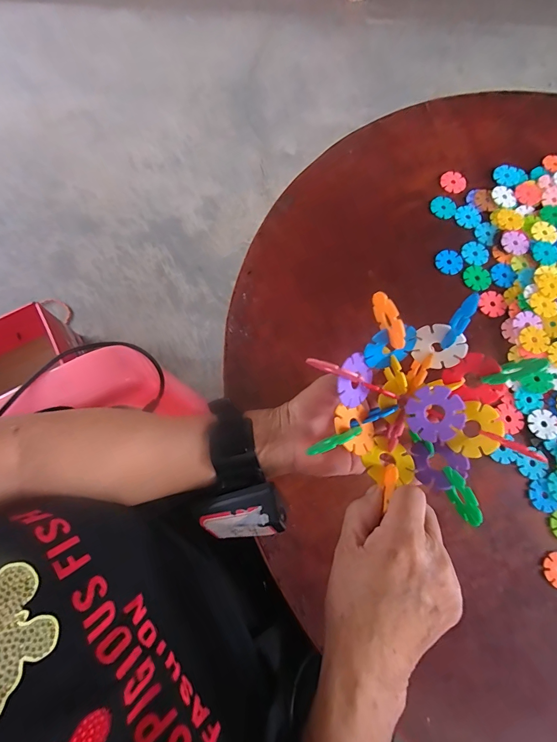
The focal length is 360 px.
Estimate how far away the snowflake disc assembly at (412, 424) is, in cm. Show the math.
Edge pixels: (305, 361), (549, 362)
Real size ≈ 18.2 cm
Apparent size = √((549 - 305)² + (362 - 361)²) = 244 px
Distance = focal length × real size / apparent size = 360 × 18.2 / 244 = 26.9 cm
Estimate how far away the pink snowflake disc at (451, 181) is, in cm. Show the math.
Edge pixels: (439, 182), (466, 182)
Real size ≈ 3.5 cm
Apparent size = 466 - 439 = 27 px
Distance = focal length × real size / apparent size = 360 × 3.5 / 27 = 46.7 cm
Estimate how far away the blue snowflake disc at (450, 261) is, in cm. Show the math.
Edge pixels: (434, 262), (463, 262)
Real size ≈ 3.6 cm
Apparent size = 463 - 434 = 29 px
Distance = focal length × real size / apparent size = 360 × 3.6 / 29 = 44.7 cm
